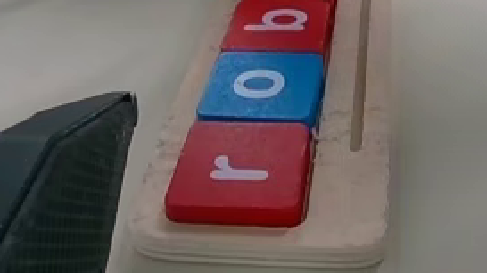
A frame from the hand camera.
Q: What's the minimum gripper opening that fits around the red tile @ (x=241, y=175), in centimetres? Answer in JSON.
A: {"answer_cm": 3}
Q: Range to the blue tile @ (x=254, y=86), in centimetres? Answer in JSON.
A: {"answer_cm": 20}
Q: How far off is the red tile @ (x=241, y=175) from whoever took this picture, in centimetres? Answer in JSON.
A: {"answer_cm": 17}
